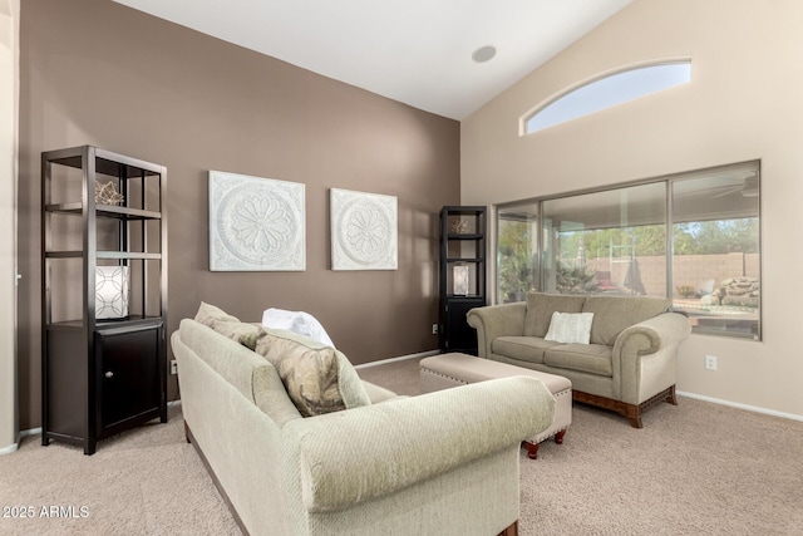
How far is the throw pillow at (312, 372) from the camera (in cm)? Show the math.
Edge pixels: (260, 327), (371, 403)
True span ≈ 43.1 cm
Span in pixels = sqrt((371 - 260)^2 + (403 - 327)^2) = 135 px
Focal length ≈ 400 px
Depth = focal length * true span / span in pixels = 400 * 43.1 / 135 = 127.7 cm
